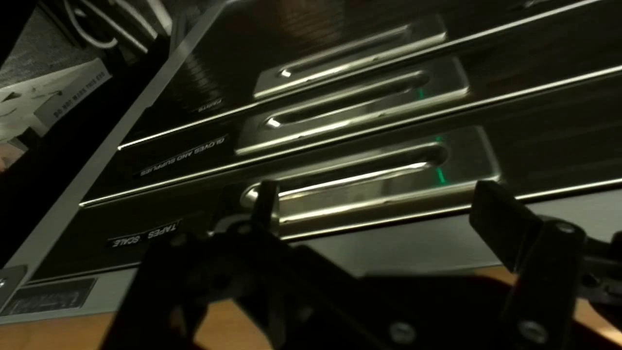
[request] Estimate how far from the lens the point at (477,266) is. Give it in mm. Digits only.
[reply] 171
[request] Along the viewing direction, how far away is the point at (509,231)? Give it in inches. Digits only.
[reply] 5.2
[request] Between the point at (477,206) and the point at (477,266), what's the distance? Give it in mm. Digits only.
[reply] 33
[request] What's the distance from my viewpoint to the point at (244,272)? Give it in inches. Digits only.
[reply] 4.5
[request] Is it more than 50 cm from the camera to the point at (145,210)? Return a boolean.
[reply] false
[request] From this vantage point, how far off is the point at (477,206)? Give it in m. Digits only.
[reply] 0.158
